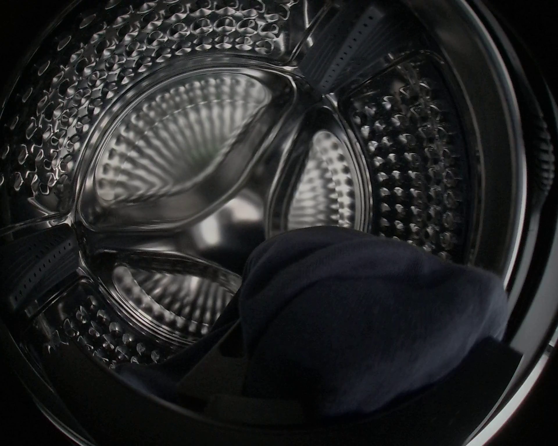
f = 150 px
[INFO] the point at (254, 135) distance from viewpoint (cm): 16.9
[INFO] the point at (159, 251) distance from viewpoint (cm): 15.5
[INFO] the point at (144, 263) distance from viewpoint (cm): 15.8
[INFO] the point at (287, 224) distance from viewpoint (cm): 19.1
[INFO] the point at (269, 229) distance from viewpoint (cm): 17.8
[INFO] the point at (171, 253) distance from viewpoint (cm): 15.8
